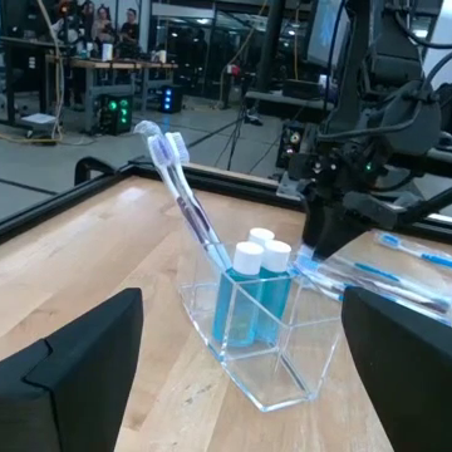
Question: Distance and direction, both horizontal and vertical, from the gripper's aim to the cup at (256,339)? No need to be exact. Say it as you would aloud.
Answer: Right: four centimetres and down: sixteen centimetres

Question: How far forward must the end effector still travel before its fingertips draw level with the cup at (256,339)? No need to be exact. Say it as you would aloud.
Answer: Twenty-one centimetres

